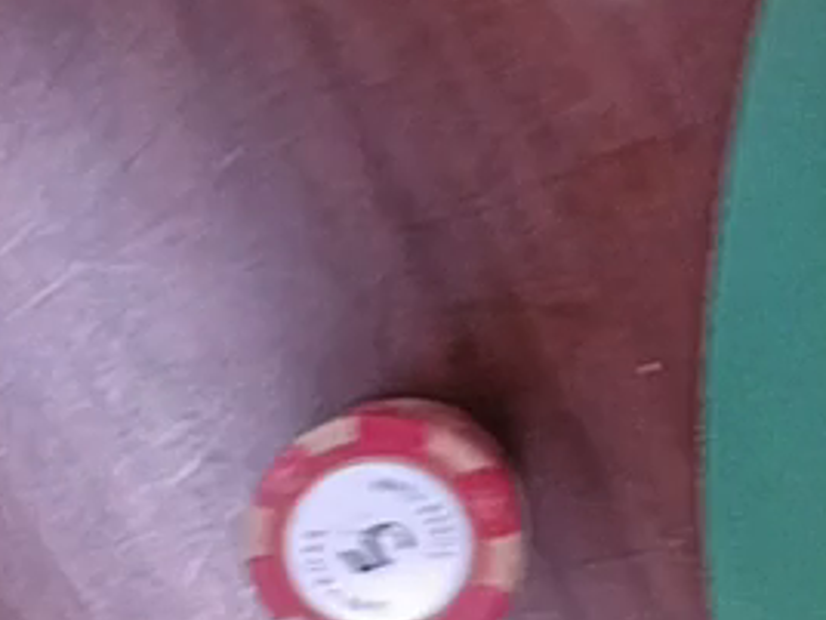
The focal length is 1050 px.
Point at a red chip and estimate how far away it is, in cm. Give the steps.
Pixel: (389, 513)
Edges: (262, 601), (513, 476)
Size in the image = sqrt((513 - 262)^2 + (601 - 476)^2) = 280 px
True size ≈ 4.2 cm
Depth = focal length * true size / size in the image = 1050 * 4.2 / 280 = 15.8 cm
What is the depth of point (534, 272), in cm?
19.2
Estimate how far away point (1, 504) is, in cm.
19.6
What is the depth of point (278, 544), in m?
0.15
